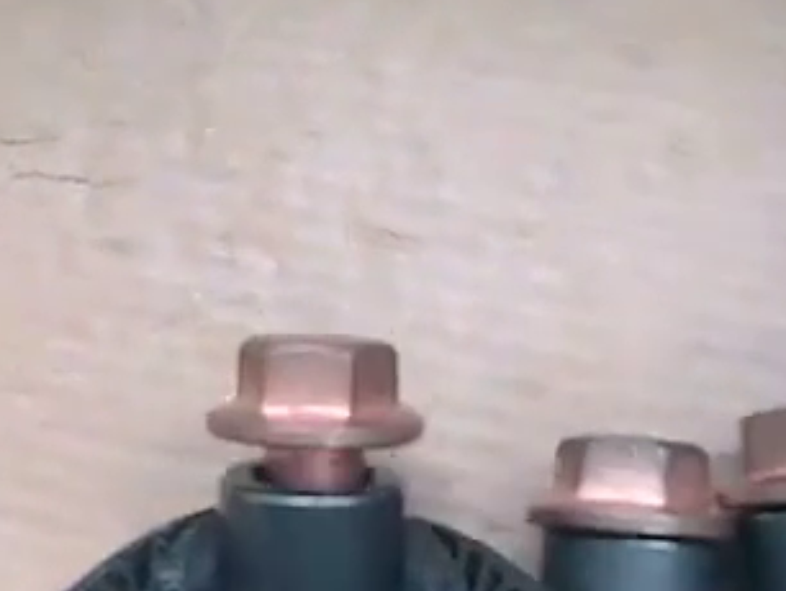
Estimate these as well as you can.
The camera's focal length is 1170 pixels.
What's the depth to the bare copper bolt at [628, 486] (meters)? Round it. Around 0.13 meters.
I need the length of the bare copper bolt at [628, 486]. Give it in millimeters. Somewhere around 18 millimeters.
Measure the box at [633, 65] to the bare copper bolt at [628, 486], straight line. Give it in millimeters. I get 58 millimeters.
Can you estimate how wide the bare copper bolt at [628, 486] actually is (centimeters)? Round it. Probably around 1 centimeter.
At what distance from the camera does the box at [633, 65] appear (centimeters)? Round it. I'd estimate 15 centimeters.
